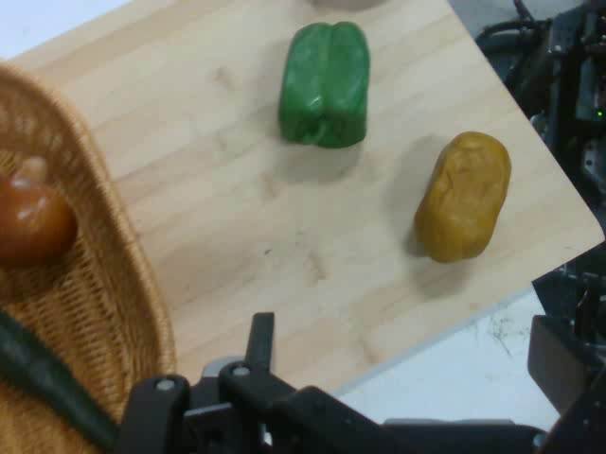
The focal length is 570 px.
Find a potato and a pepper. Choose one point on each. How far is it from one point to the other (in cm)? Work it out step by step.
Potato: at (459, 208), depth ~ 36.6 cm
Pepper: at (327, 73), depth ~ 38.6 cm
Offset across the image ~ 12.4 cm
Depth offset = 38.6 - 36.6 = 2.0 cm
Total distance = sqrt(offset across the image**2 + depth offset**2) = sqrt(12.4**2 + 2.0**2) = 12.6 cm
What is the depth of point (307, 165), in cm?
43.5
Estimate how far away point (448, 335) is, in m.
0.407
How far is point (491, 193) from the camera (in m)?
0.368
